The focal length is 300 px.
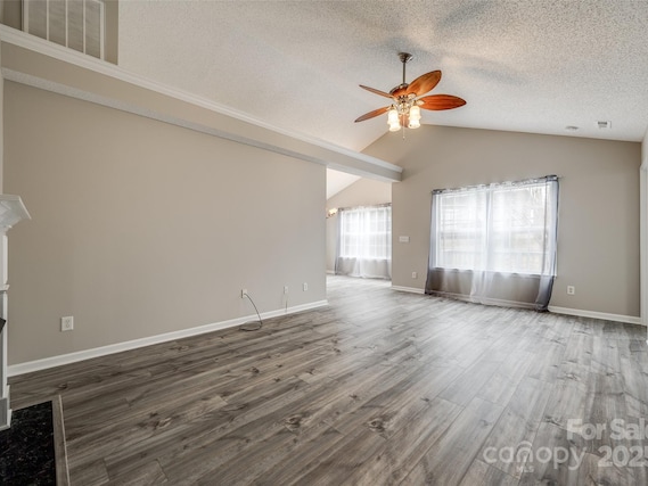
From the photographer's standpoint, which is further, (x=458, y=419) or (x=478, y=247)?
(x=478, y=247)

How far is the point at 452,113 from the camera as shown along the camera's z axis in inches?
180

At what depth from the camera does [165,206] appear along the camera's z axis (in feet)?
10.5

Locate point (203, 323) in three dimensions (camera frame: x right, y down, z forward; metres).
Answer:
(-1.43, 0.96, 3.49)

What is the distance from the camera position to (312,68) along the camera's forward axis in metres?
4.01

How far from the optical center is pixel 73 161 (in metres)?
2.65

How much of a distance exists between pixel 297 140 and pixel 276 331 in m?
2.65

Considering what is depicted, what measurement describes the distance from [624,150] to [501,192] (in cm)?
151

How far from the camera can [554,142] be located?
459cm

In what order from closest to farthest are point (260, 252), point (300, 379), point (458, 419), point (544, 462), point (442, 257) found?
point (544, 462), point (458, 419), point (300, 379), point (260, 252), point (442, 257)

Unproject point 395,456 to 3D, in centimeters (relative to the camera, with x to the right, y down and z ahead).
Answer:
(36, 109, 152)

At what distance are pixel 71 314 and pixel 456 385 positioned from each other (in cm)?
333

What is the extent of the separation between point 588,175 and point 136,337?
618cm

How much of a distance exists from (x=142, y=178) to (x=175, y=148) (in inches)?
19.4

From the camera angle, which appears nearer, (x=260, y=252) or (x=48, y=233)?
(x=48, y=233)

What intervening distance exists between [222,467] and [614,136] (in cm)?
548

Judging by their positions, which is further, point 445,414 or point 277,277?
point 277,277

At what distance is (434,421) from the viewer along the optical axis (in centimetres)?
183

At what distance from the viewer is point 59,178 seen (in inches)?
102

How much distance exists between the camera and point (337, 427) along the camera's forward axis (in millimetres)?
1753

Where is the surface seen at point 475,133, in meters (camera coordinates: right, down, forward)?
(2.73, -1.97, 5.39)

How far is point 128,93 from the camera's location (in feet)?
9.11

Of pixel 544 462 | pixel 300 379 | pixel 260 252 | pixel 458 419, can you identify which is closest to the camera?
pixel 544 462
